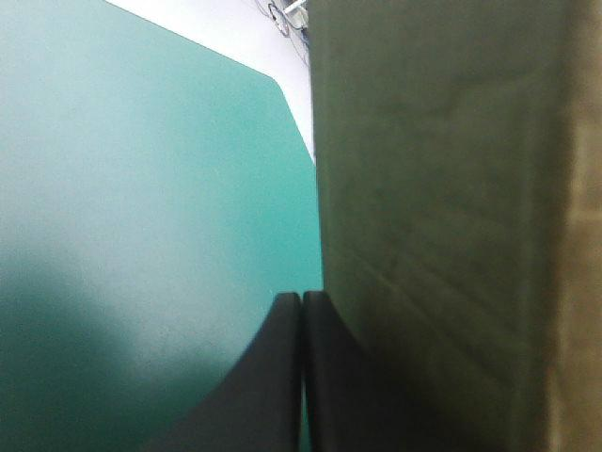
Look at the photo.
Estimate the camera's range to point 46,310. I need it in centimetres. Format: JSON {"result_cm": 32.0}
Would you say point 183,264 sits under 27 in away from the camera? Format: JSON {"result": true}
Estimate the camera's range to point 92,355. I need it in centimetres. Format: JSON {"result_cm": 33.1}
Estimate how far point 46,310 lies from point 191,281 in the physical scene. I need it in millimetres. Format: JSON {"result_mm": 139}
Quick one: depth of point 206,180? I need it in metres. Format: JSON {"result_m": 0.530}
